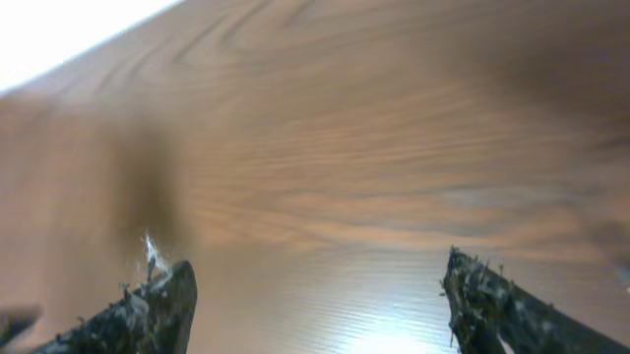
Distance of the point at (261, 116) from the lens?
14.4 in
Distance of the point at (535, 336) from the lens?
2.4 in
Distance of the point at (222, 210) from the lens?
14.8 in
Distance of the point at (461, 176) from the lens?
10.0 in
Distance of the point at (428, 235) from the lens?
10.3 in
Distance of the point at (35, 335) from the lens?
22.0 in
